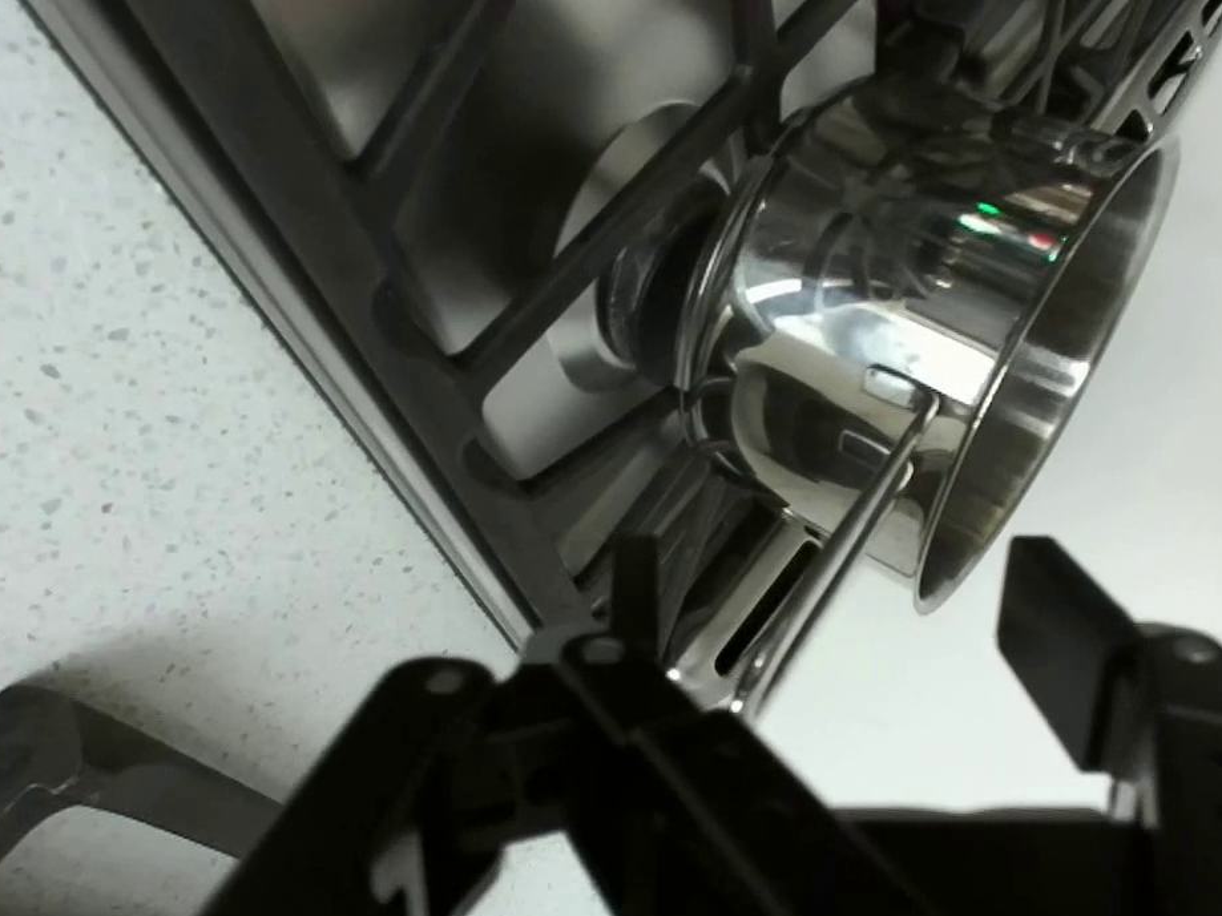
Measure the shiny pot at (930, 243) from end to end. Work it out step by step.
True span ≈ 14.9 cm
Opposite edges: (791, 512), (1003, 109)
Span in the image = √((1003 - 791)² + (512 - 109)²) = 455 px
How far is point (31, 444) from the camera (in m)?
0.213
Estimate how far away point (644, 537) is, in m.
0.160
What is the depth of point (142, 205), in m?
0.207
